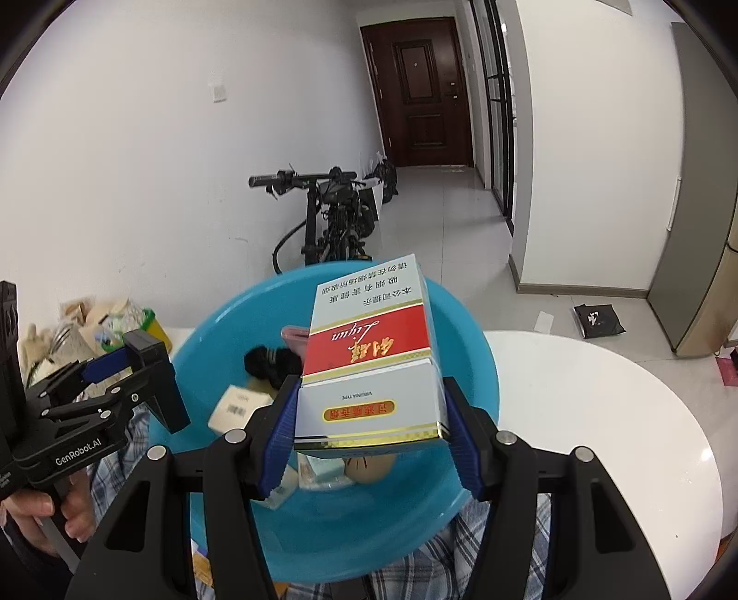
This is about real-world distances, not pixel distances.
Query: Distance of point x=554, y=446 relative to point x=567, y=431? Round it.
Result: Straight line: 2 centimetres.
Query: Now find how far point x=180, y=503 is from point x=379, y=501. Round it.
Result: Roughly 21 centimetres in a straight line.
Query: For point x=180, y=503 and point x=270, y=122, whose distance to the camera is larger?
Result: The more distant is point x=270, y=122.
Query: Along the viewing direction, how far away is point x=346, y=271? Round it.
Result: About 35 centimetres from the camera.
